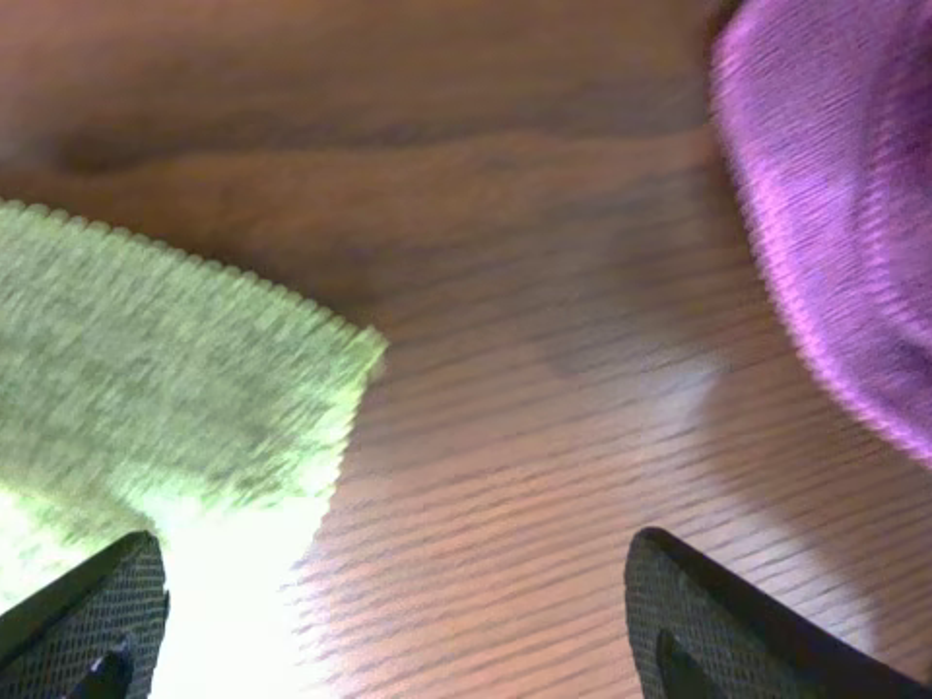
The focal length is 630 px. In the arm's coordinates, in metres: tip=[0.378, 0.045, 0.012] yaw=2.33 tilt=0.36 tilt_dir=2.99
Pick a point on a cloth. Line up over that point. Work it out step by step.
Cloth: at (53, 389)
Where the gripper would land: (349, 509)
Offset right in the picture ≈ -0.046 m
Offset up in the picture ≈ 0.029 m
Picture right, in the arm's axes = (cos(yaw), sin(yaw)) = (cos(2.33), sin(2.33)) = (-0.688, 0.725)
Picture up, in the arm's axes = (-sin(yaw), cos(yaw)) = (-0.725, -0.688)
Move = offset right · picture right + offset up · picture up = -0.046 · (-0.688, 0.725) + 0.029 · (-0.725, -0.688) = (0.011, -0.053) m
Goal = tip + move = (0.378, 0.045) + (0.011, -0.053) = (0.389, -0.008) m
Distance to move = √(0.011² + (-0.053)²) = 0.054 m
Lined up before the move (within 0.02 m)? 0.054 ≥ 0.02, so no
